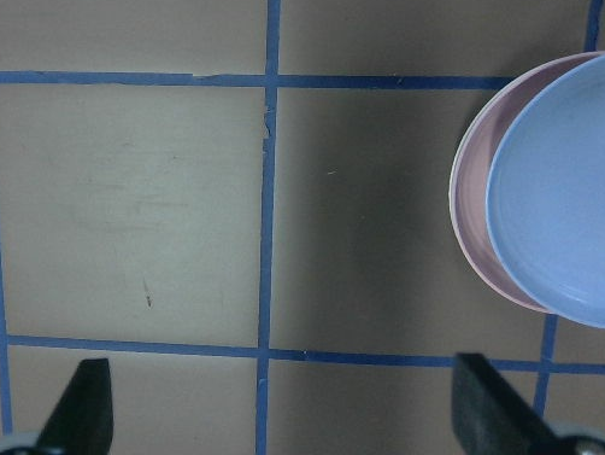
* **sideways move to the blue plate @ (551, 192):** right by 9.3 in
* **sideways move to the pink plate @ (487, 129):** right by 7.1 in
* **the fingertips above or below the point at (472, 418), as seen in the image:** above
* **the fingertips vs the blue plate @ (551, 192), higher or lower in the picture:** lower
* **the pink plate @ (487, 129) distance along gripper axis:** 11.0 in
